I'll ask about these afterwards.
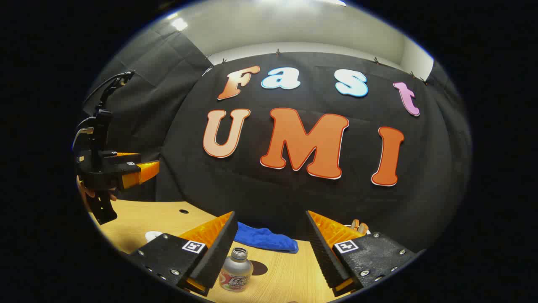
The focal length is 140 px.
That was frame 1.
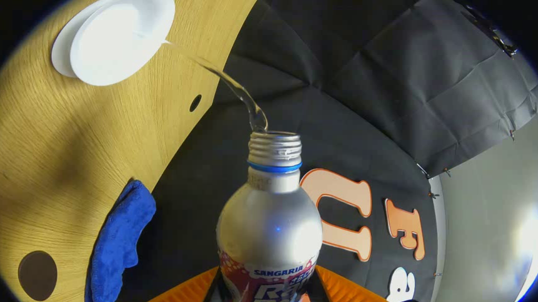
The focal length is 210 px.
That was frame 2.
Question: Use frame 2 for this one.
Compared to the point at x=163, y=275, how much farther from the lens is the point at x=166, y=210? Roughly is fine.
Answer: 95 millimeters.

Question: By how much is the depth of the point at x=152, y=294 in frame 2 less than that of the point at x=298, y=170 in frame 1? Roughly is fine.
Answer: 233 millimeters.

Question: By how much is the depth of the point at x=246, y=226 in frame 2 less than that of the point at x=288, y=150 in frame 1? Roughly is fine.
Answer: 422 millimeters.

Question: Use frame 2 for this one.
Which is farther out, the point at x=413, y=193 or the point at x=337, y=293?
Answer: The point at x=413, y=193.

